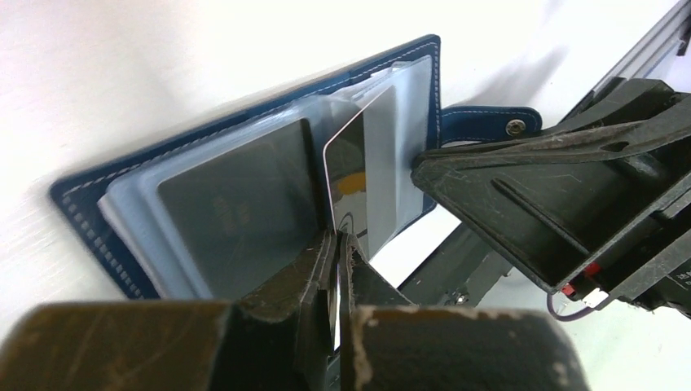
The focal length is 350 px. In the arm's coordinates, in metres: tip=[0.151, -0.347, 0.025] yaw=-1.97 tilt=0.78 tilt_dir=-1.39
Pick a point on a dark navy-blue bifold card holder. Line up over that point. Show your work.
Dark navy-blue bifold card holder: at (461, 122)
Where the gripper would land: (320, 225)
Error right in the picture ≈ 0.095 m
Error up in the picture ≈ 0.029 m
Picture right, in the arm's axes = (cos(yaw), sin(yaw)) = (cos(-1.97), sin(-1.97)) = (-0.389, -0.921)
Picture up, in the arm's axes = (-sin(yaw), cos(yaw)) = (0.921, -0.389)
Move = error right × picture right + error up × picture up = 0.095 × (-0.389, -0.921) + 0.029 × (0.921, -0.389) = (-0.010, -0.099) m
Goal = tip + move = (0.151, -0.347) + (-0.010, -0.099) = (0.141, -0.446) m
Distance to move = √((-0.010)² + (-0.099)²) = 0.100 m
Lined up before the move (within 0.02 m)? 0.100 ≥ 0.02, so no
